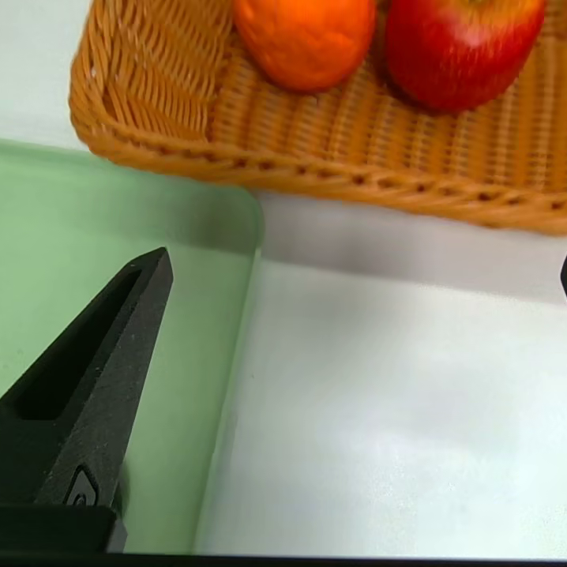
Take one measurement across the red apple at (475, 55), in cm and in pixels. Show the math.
Real size ≈ 6.9 cm
Endpoints: (387, 55), (528, 55)
Apparent size = 528 - 387 = 141 px
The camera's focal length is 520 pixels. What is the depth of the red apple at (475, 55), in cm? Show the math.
Depth = focal length · real size / apparent size = 520 · 6.9 / 141 = 25.4 cm
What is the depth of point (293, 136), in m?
0.293
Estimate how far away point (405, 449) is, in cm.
26.9
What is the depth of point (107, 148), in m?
0.213
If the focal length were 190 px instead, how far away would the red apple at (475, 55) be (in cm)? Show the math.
Depth = focal length · real size / apparent size = 190 · 6.9 / 141 = 9.3 cm
